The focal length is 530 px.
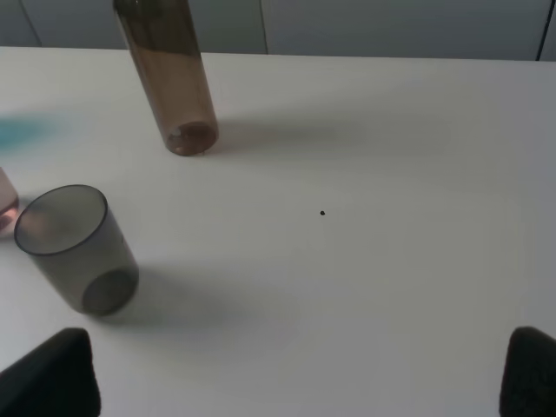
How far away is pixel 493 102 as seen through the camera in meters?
0.568

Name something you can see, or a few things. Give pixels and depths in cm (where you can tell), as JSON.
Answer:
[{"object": "bottle", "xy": [169, 78]}, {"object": "pink cup", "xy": [4, 204]}, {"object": "grey cup", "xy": [76, 248], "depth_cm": 35.0}]

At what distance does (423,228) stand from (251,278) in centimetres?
15.2

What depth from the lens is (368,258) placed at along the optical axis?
1.418ft

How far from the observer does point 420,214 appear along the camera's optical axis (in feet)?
1.525

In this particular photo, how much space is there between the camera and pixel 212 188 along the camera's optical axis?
511 millimetres

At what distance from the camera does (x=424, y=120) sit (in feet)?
1.835

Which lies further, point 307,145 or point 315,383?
point 307,145

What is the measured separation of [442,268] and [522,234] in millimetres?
79

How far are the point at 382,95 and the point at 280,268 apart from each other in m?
0.264

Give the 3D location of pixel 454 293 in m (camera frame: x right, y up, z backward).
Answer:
(0.132, -0.063, -0.401)

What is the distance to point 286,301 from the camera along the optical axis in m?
0.408

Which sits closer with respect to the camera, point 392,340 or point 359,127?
point 392,340

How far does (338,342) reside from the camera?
0.379 meters

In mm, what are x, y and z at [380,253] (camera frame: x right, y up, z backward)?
(82, -36, -435)

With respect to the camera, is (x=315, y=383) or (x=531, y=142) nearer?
(x=315, y=383)

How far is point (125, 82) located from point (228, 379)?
1.384ft

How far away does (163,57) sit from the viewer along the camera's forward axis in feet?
1.519
